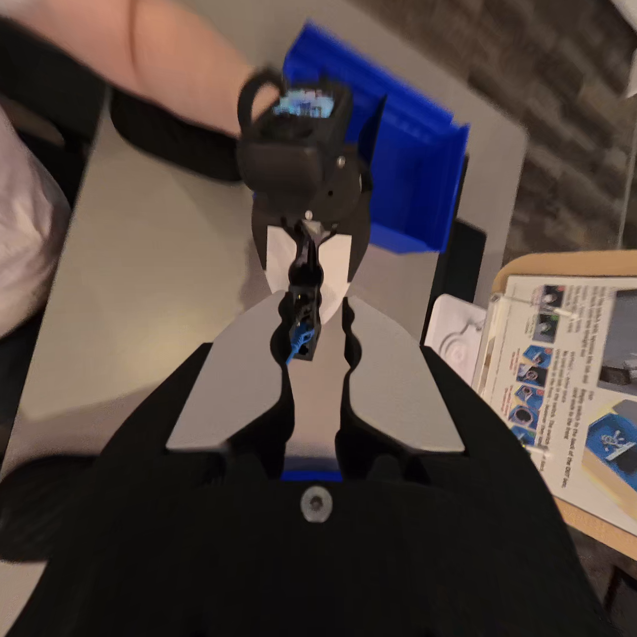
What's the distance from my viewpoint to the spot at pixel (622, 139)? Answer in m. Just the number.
2.110
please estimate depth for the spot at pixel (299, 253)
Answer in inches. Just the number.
9.0
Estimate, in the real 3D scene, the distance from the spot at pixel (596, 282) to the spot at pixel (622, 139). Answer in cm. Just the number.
302.6
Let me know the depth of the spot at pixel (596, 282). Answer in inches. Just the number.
13.5
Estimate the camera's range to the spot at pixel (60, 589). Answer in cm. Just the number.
4.1
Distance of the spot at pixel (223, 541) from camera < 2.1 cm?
Nope
